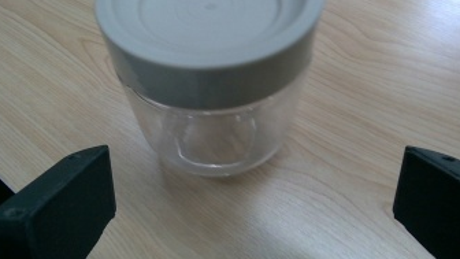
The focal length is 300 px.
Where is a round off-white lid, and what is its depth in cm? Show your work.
Location: (208, 33)
Endpoints: (107, 41), (308, 41)
Apparent size = 308 - 107 = 201 px
True size ~ 6.2 cm
Distance = focal length * true size / apparent size = 300 * 6.2 / 201 = 9.3 cm
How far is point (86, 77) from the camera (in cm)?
20.1
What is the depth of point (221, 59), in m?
0.083
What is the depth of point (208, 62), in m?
0.082
